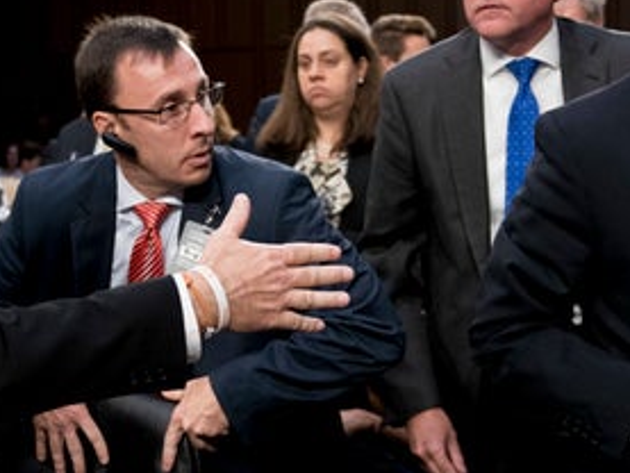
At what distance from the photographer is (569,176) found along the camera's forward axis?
5.44 feet

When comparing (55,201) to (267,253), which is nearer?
(267,253)

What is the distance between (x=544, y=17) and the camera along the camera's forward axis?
250 cm

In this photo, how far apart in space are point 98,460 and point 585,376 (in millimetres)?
746

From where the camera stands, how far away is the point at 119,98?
244 cm

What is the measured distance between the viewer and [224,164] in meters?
2.50

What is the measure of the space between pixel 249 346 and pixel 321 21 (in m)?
1.95

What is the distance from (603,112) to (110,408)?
2.71 ft

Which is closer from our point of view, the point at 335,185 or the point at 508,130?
the point at 508,130

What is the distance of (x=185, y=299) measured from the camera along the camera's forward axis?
1.61 m

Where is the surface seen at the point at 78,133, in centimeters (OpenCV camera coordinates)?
(-97, -42, 558)

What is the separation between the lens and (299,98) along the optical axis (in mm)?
4229

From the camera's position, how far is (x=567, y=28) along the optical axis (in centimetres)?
255

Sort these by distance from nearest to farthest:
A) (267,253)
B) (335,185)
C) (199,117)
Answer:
(267,253), (199,117), (335,185)

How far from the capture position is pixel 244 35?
12.1 meters

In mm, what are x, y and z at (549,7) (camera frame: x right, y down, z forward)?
(431, -419, 2514)

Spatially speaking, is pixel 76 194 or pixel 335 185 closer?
pixel 76 194

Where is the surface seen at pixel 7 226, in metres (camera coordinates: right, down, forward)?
(-0.57, -0.02, 2.52)

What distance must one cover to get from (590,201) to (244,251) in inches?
16.7

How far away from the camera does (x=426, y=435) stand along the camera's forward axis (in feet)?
7.81

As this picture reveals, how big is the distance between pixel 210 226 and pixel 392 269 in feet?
1.16

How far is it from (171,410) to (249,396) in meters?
0.19

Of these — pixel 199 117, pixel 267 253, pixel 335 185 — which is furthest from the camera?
pixel 335 185
